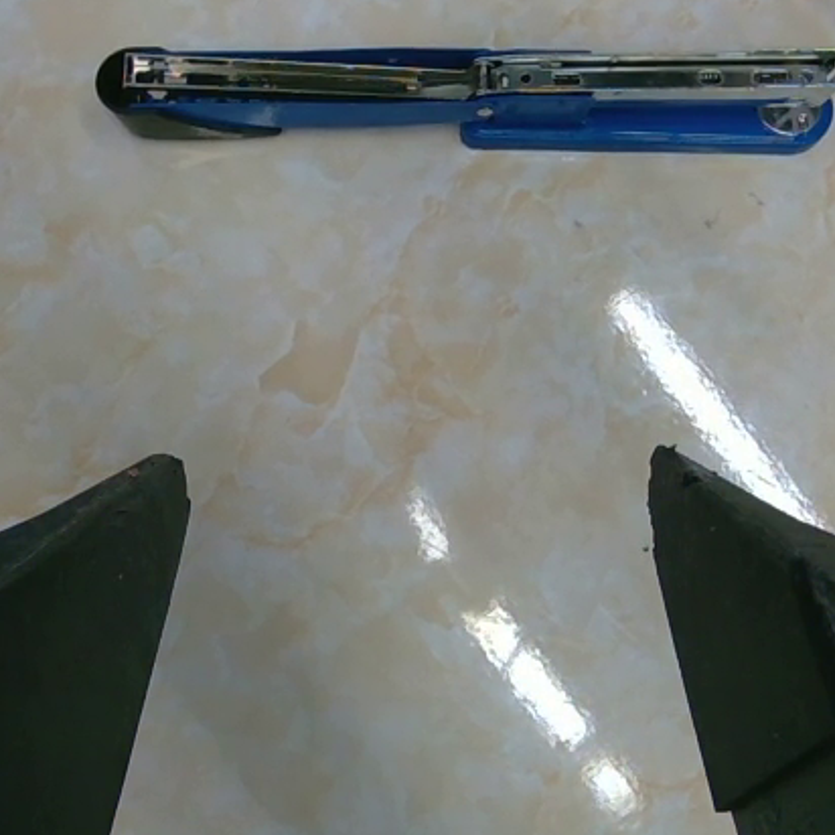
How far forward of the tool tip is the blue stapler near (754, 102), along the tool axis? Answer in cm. 20.0 cm
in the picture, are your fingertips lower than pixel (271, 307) Yes
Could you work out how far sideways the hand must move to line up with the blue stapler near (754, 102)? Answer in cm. Right by 13.4 cm
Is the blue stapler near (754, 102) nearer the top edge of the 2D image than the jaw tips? Yes
